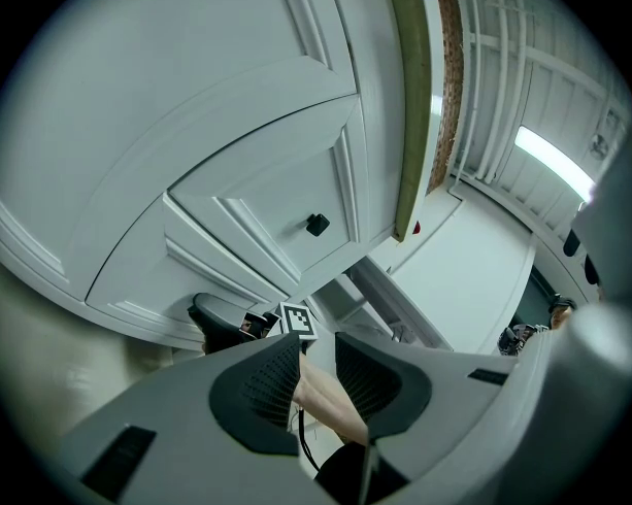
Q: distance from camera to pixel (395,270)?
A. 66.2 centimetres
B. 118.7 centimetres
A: B
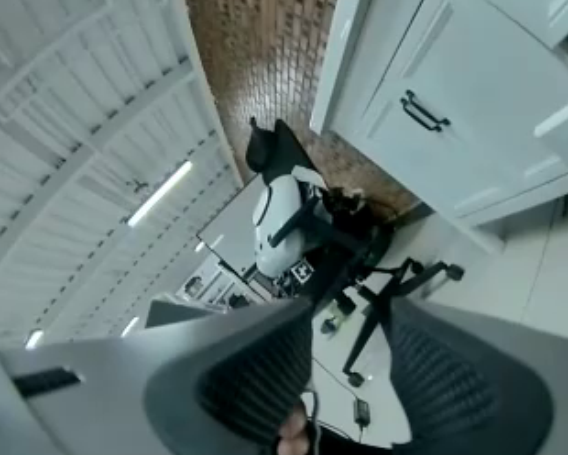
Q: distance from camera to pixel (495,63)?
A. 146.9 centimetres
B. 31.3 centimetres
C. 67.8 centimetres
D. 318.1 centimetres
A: B
